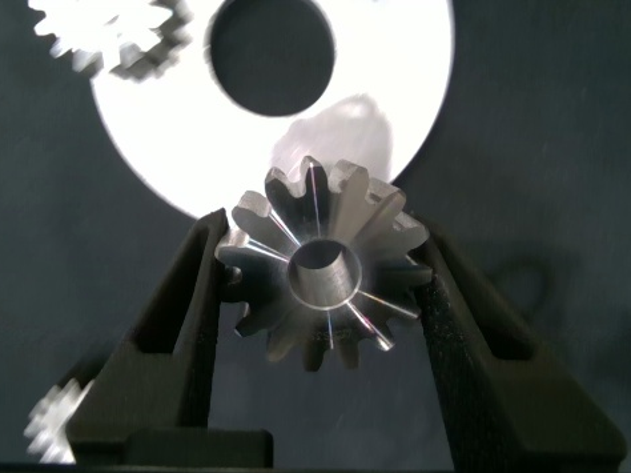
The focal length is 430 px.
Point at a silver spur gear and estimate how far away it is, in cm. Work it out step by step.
Location: (318, 275)
Opposite edges: (243, 196), (387, 320)
Span in pixels = √((387 - 243)² + (320 - 196)²) = 190 px
True span ≈ 4.4 cm
Distance = focal length × true span / span in pixels = 430 × 4.4 / 190 = 10.0 cm
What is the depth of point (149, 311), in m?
0.08
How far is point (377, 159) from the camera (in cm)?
17.6
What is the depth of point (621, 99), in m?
0.18
